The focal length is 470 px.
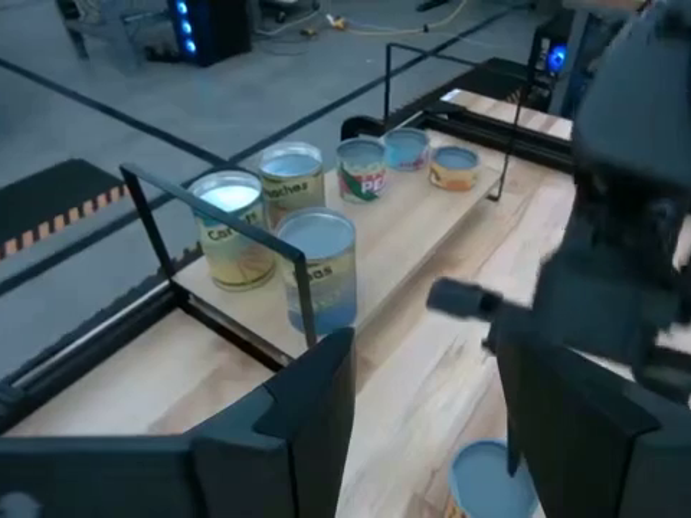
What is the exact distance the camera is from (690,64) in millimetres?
170

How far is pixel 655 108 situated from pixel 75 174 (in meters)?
2.707

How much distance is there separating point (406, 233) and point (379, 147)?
0.123 m

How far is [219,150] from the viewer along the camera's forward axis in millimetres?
2558

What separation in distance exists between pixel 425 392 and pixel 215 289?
236 millimetres

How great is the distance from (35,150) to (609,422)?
3137mm

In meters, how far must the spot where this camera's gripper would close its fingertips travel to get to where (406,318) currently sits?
0.409

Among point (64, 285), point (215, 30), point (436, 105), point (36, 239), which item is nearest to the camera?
point (436, 105)

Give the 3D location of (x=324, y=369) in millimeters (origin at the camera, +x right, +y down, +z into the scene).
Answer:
(-3, 19, 81)

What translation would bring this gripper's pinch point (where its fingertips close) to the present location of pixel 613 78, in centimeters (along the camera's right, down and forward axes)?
(9.0, -9.4, 7.2)

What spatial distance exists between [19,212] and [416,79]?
95.51 inches

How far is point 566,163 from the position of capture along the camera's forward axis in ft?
2.353

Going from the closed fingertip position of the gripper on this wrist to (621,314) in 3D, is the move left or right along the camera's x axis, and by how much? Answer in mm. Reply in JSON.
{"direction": "right", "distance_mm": 103}

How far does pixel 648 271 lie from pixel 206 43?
374.1 centimetres

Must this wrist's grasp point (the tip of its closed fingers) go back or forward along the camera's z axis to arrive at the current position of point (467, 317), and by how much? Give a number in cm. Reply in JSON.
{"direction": "forward", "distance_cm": 16.3}

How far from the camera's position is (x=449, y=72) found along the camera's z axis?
328.1 cm

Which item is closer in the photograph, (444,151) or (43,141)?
(444,151)

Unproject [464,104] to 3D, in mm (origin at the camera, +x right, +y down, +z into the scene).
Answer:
(232, -301, 891)

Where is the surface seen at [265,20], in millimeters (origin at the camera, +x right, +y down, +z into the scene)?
(-695, -2098, 4176)

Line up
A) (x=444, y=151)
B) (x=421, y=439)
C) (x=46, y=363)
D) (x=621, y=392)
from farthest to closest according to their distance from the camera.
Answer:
(x=444, y=151) → (x=46, y=363) → (x=421, y=439) → (x=621, y=392)

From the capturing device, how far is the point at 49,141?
2696 mm

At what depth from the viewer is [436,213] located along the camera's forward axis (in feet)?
1.893

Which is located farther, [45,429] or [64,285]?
[64,285]

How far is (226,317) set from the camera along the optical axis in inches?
18.36

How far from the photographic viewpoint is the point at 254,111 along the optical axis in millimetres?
2903

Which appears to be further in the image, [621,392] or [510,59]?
[510,59]

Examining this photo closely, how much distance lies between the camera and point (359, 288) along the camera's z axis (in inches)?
19.07
